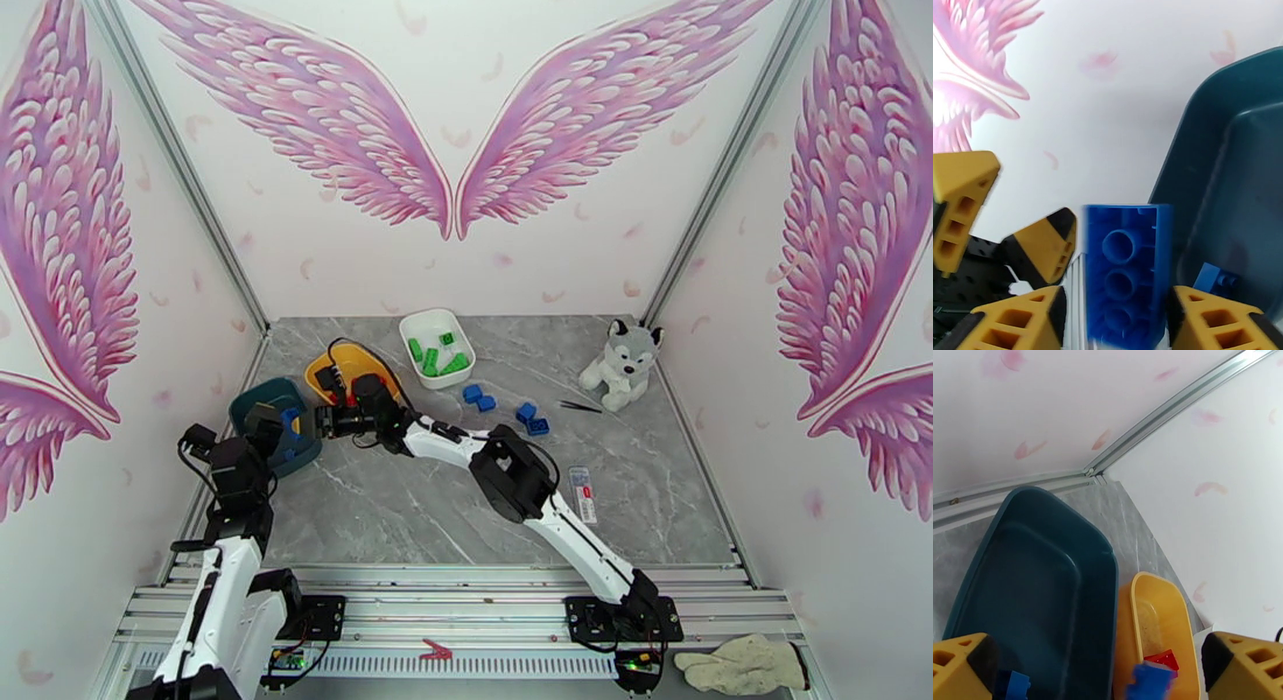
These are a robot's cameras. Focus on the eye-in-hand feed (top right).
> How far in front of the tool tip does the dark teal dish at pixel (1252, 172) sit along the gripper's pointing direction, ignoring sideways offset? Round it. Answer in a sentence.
For the fingertips to be even with the dark teal dish at pixel (1252, 172), the arm must advance 13 centimeters.
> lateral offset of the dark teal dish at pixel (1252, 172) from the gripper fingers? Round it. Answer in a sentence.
In the left-right direction, the dark teal dish at pixel (1252, 172) is displaced from the claw by 13 centimeters to the right.
